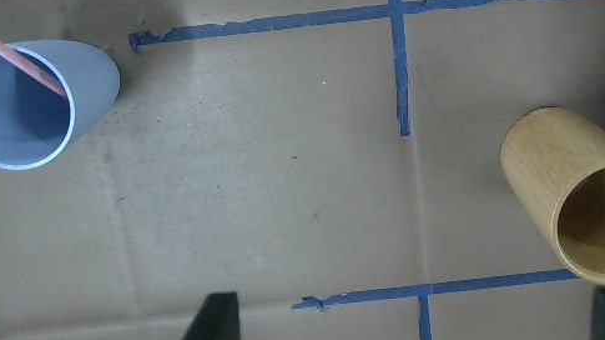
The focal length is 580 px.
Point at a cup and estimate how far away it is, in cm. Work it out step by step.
Location: (23, 106)
Endpoints: (20, 171), (46, 40)
Size in pixels = √((46 - 20)² + (171 - 40)²) = 134 px
True size ≈ 8.5 cm
Depth = focal length × true size / size in pixels = 580 × 8.5 / 134 = 36.8 cm
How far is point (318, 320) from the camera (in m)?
0.497
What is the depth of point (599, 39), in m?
0.448
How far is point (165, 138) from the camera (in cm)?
46.1
